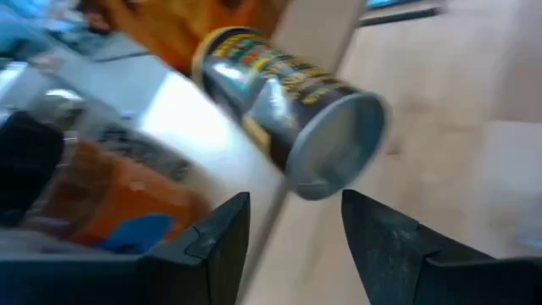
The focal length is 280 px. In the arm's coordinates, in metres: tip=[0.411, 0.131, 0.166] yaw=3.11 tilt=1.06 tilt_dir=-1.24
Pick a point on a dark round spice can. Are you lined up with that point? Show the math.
Dark round spice can: pixel (313, 119)
Going straight down, the gripper lands at: (304, 207)
Gap right in the picture ≈ 0.018 m
Gap up in the picture ≈ 0.020 m
Picture right, in the arm's axes = (cos(yaw), sin(yaw)) = (cos(3.11), sin(3.11)) = (-1.000, 0.032)
Picture up, in the arm's axes = (-sin(yaw), cos(yaw)) = (-0.032, -1.000)
Move = gap right * picture right + gap up * picture up = 0.018 * (-1.000, 0.032) + 0.020 * (-0.032, -1.000) = (-0.019, -0.019) m
Target = tip + move = (0.411, 0.131) + (-0.019, -0.019) = (0.392, 0.112) m
Distance to move = sqrt((-0.019)^2 + (-0.019)^2) = 0.027 m
Lined up (within 0.02 m)? 0.027 >= 0.02, so no
